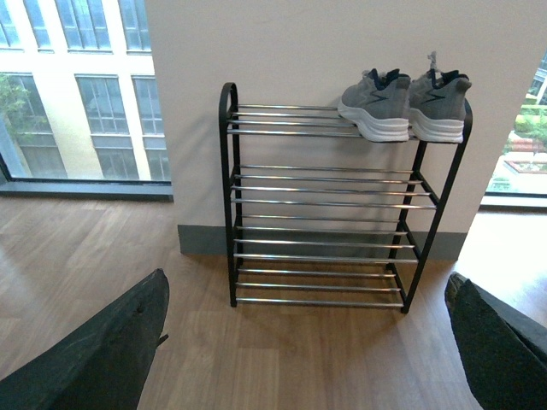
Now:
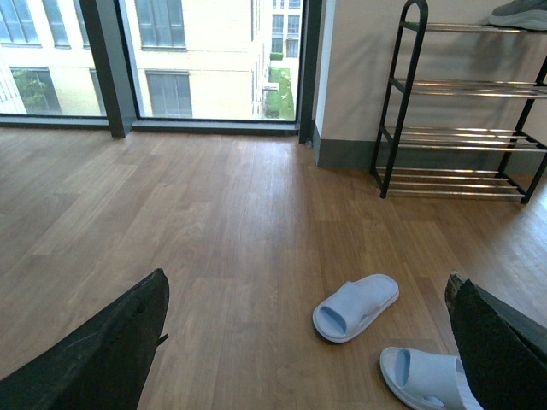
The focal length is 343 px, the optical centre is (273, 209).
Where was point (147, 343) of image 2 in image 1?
on the gripper
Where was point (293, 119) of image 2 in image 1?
hidden
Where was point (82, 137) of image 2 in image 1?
hidden
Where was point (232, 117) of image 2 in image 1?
hidden
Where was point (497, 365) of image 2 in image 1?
on the gripper
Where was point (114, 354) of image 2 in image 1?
on the gripper
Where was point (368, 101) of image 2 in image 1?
hidden
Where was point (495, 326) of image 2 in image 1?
on the gripper
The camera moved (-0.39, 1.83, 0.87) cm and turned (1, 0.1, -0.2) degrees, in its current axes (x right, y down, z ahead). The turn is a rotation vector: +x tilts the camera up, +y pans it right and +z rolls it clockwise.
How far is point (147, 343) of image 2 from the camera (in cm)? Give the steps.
Same point in image 1: it moves with the camera, so can't triangulate
Depth ≈ 8.6 cm
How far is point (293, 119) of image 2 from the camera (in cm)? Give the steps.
Same point in image 1: hidden, so can't triangulate
Depth ≈ 173.7 cm
